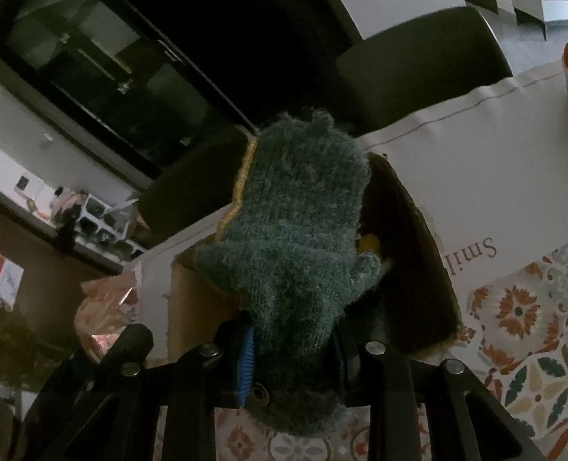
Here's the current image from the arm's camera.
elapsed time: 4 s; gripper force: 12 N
Give the 3D distance separating pixel (314, 351) and the fuzzy dark-green knitted mitten @ (303, 226). No need to be exact.
Around 0.06m.
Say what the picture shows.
A black gripper holds a fuzzy dark-green knitted item over an open cardboard box on a table.
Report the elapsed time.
4 s
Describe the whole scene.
A two-fingered black gripper is holding a fuzzy, dark greenish-grey knitted item above an open brown box. The box sits on a table covered with a pale cloth that has a floral tile-like pattern and some printed lettering. Dark chairs stand around the table, and a dark glass-fronted cabinet and some clutter are in the dim background.
Is pixel (113, 272) further back in the scene than the fuzzy dark-green knitted mitten @ (303, 226)?
Yes.
Depth reading at pixel (147, 230)? No need to be exact.
Around 1.63m.
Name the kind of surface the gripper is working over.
A table with a patterned tablecloth
